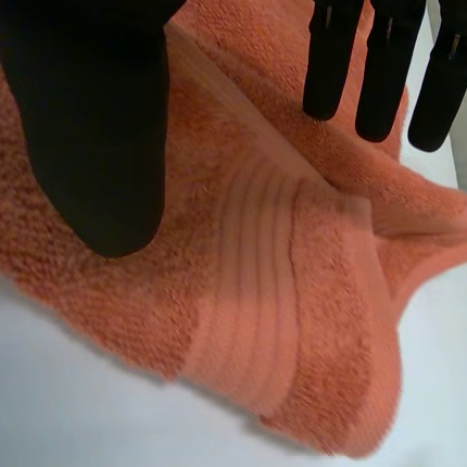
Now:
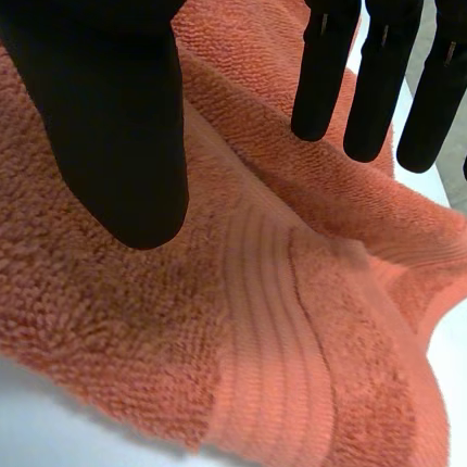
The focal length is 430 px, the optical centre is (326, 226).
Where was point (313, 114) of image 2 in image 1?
moved
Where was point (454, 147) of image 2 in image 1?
out of view
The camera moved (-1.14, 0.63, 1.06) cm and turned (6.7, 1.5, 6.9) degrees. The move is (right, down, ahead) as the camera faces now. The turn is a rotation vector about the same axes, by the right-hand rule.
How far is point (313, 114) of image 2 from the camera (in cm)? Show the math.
Same point in image 1: it moved, so can't triangulate
Depth by eye ≈ 15.3 cm
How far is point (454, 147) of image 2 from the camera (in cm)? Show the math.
Same point in image 1: out of view, so can't triangulate
Depth by eye ≈ 56.8 cm
